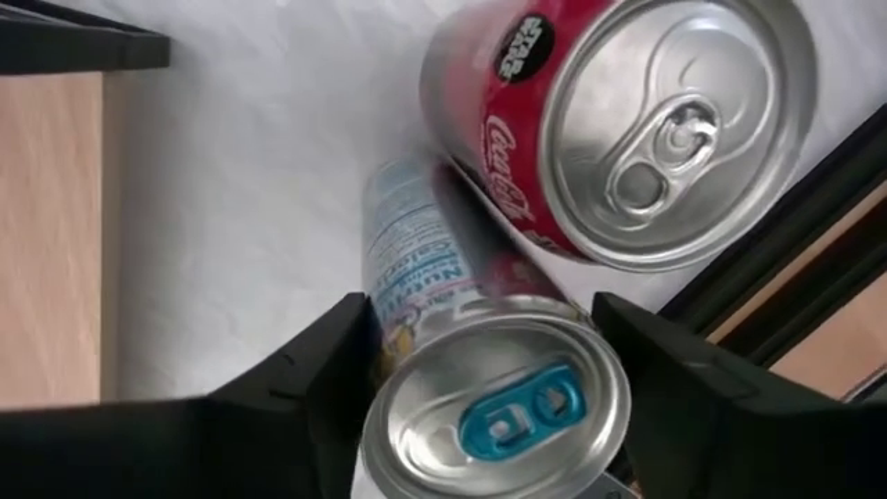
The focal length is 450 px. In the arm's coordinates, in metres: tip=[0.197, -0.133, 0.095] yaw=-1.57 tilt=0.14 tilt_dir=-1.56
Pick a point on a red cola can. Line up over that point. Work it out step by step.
Red cola can: at (624, 125)
Where the gripper would land: (485, 327)
Offset right in the picture ≈ 0.019 m
Offset up in the picture ≈ 0.049 m
Picture right, in the arm's axes = (cos(yaw), sin(yaw)) = (cos(-1.57), sin(-1.57)) = (0.001, -1.000)
Picture up, in the arm's axes = (-sin(yaw), cos(yaw)) = (1.000, 0.001)
Move = offset right × picture right + offset up × picture up = 0.019 × (0.001, -1.000) + 0.049 × (1.000, 0.001) = (0.049, -0.019) m
Target = tip + move = (0.197, -0.133) + (0.049, -0.019) = (0.246, -0.152) m
Length of the move = √(0.049² + (-0.019)²) = 0.053 m
Already lined up (within 0.02 m)? 0.053 ≥ 0.02, so no
